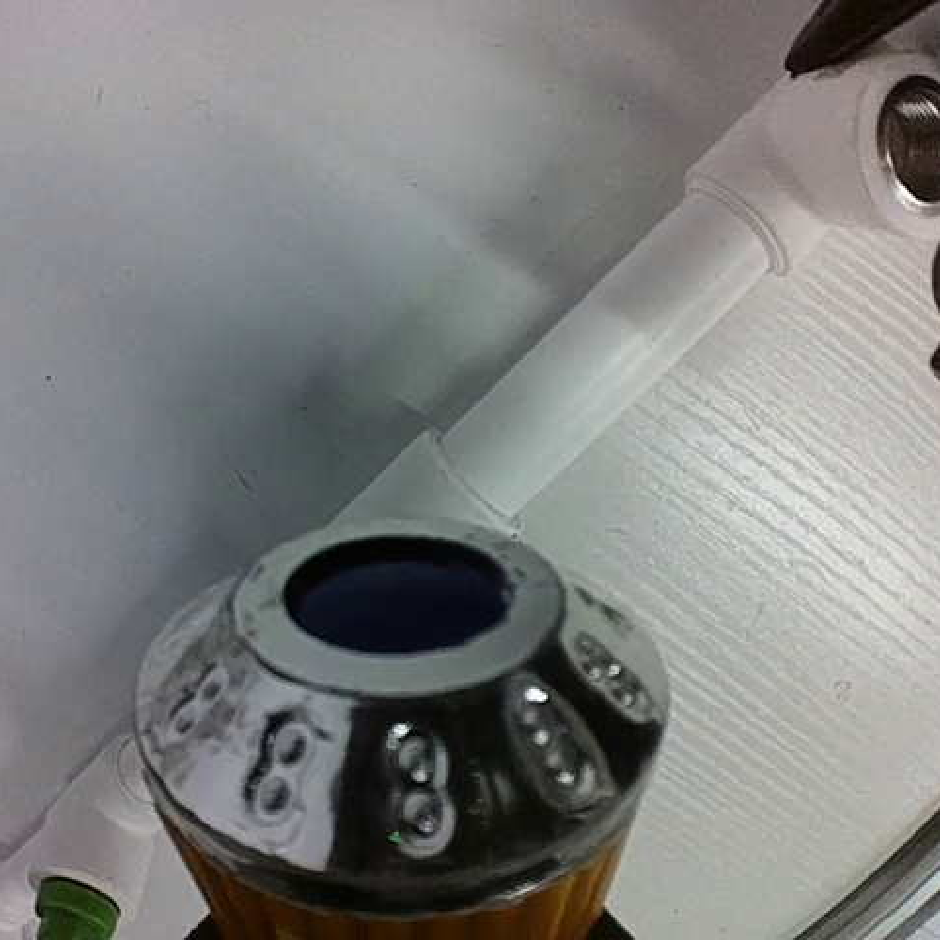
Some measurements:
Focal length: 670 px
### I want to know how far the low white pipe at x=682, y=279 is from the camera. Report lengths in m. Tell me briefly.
Somewhere near 0.130 meters.

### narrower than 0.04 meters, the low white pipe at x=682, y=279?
yes

